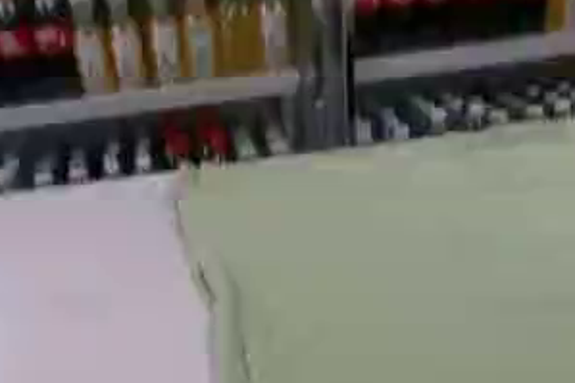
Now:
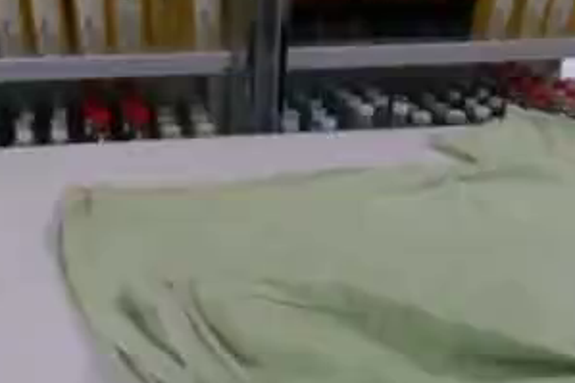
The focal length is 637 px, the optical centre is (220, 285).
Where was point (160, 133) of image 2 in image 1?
[237, 154]
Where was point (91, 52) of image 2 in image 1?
[168, 85]
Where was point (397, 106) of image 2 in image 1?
[471, 107]
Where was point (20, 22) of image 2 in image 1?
[103, 64]
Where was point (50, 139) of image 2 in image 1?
[135, 167]
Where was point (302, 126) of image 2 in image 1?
[376, 134]
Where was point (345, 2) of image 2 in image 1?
[410, 12]
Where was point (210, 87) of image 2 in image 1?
[283, 106]
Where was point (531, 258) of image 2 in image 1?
out of view
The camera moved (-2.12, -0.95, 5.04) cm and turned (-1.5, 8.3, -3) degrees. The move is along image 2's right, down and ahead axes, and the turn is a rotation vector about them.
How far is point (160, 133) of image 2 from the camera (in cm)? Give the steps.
In image 1: (237, 154)
Lens distortion: small
With the camera's turn undone = (237, 154) rotated by (1.5, -8.3, 3) degrees = (152, 134)
Disparity in x = 152 − 160 = -8 px, too small to triangulate
Estimated depth ≈ 129.1 cm
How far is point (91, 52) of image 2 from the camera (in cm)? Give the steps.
In image 1: (168, 85)
Lens distortion: small
With the camera's turn undone = (168, 85) rotated by (1.5, -8.3, 3) degrees = (84, 57)
Disparity in x = 84 − 91 = -7 px, too small to triangulate
Estimated depth ≈ 117.4 cm
